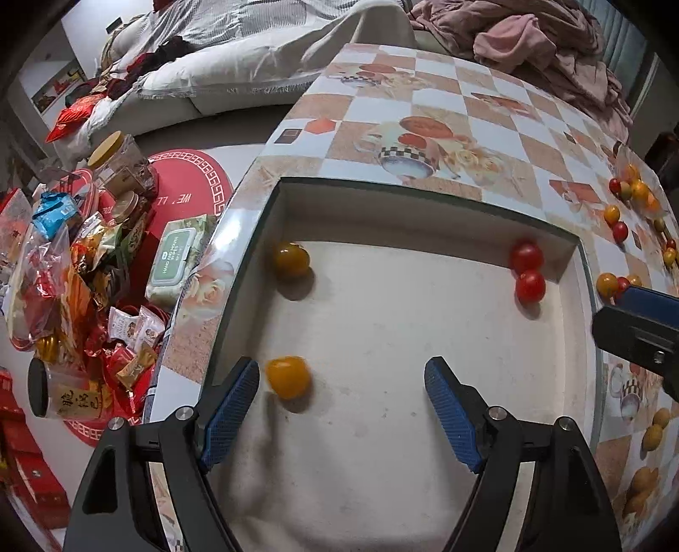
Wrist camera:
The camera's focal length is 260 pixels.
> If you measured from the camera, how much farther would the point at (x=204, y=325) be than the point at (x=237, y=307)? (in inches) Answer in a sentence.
The gap is 1.1 inches.
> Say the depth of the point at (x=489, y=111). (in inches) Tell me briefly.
About 9.1 inches.
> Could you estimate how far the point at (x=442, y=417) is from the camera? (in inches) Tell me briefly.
Estimated at 3.6 inches.
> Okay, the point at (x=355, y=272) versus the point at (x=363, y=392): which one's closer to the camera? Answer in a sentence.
That would be the point at (x=363, y=392).
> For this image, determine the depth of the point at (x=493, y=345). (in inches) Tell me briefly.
5.2 inches.
